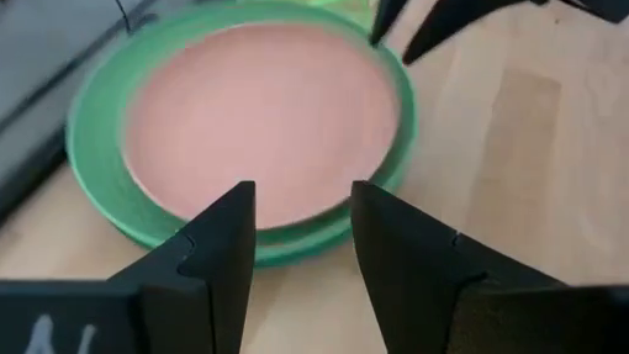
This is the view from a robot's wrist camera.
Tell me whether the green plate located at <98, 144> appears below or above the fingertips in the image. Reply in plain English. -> In the image, the green plate located at <98, 144> is above the fingertips.
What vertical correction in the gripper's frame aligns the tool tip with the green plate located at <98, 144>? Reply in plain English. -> Go 44 millimeters down.
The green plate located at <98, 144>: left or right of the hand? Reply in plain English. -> It's left for the green plate located at <98, 144>.
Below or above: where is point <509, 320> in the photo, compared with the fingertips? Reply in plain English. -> Point <509, 320> appears below the fingertips in the photo.
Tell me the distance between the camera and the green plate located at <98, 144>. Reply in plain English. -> 274 millimeters or so.
